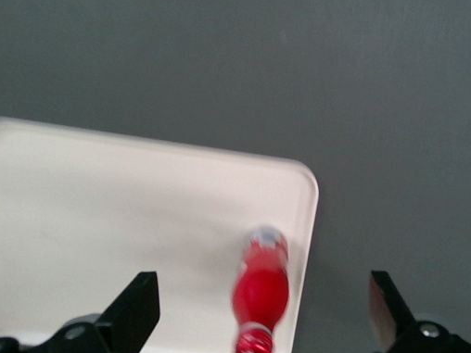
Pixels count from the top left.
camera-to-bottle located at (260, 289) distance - 28.8 cm
